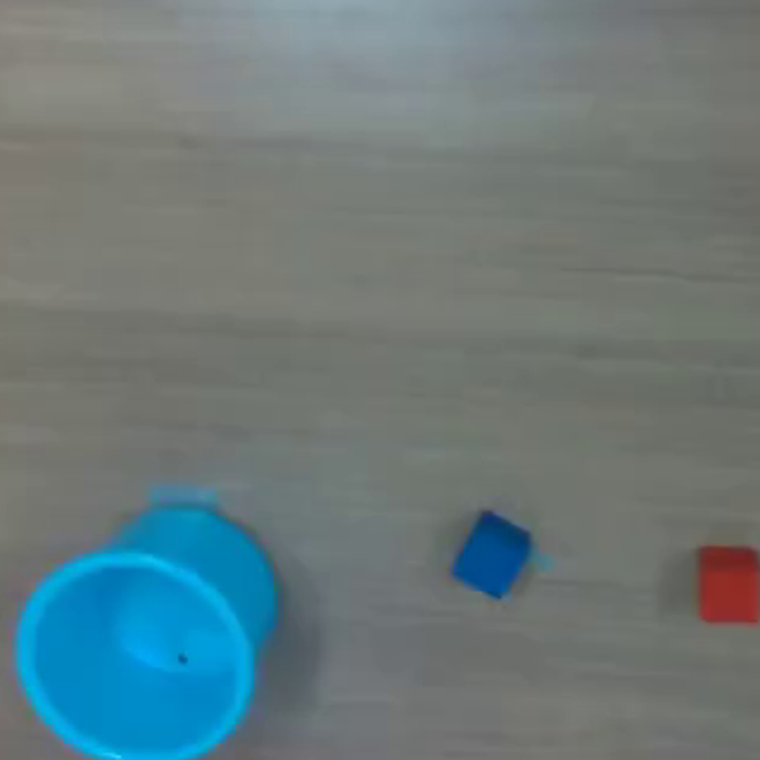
Q1. Which would a vertical shutter slit moving right-to-left across the frame expose last, the blue cube at (497,547) or the red cube at (730,573)?
A1. the blue cube

Q2. If a robot sorting these two by position mixed up its rule and ordered them left-to-right instead of right-to-left, which comes first, the blue cube at (497,547) or the red cube at (730,573)?
A2. the blue cube

Q3. Hit the blue bin at (138,637) from its left side, as seen in the image: would it move toward the picture's middle?
A3. yes

Q4. Suppose a life-size photo of the red cube at (730,573) is scaled to the real-world size of the blue bin at (138,637). Does it get enlarged?
A4. yes

